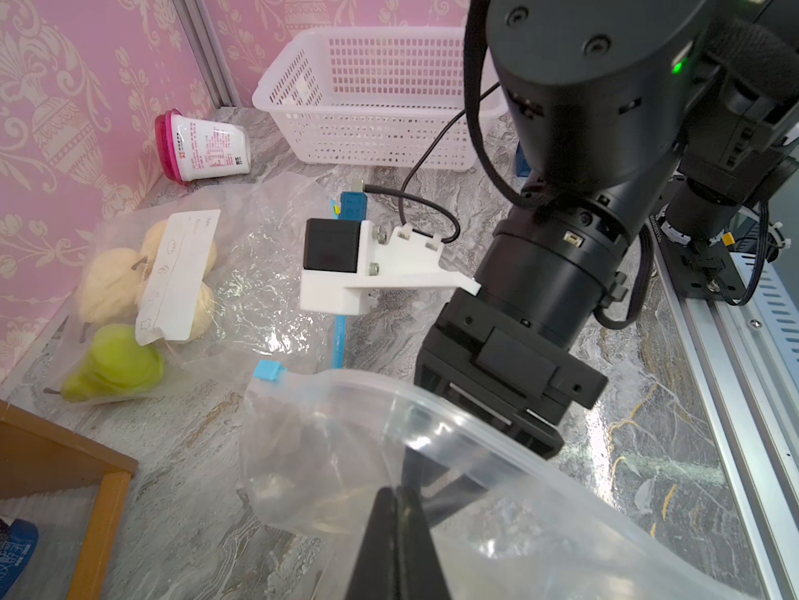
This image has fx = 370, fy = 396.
Operator: so is the white label @ (174, 283) left of the tool tip or what
True or false?
Robot: true
Operator: What is the remaining forward travel for the fingers to reach the white label @ (174, 283) in m?
Robot: 0.237 metres forward.
Operator: The pear @ (119, 367) sideways from the fingers: how far in m?
Robot: Best guess: 0.253 metres left.
